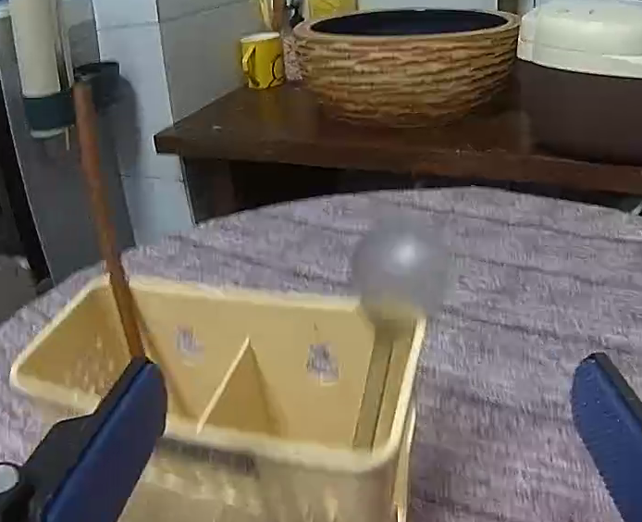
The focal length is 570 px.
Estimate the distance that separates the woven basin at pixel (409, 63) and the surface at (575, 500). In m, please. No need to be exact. 0.62
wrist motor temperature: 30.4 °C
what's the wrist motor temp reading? 30.4 °C
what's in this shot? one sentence Blue-padded gripper jaws over a round table with a greyish-purple cloth, with a divided cream container holding long-handled items in front and a brown counter with a basket-like bowl and a yellow mug behind.
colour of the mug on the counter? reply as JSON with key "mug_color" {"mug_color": "yellow"}
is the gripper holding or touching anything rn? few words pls possibly the brown stick, unclear
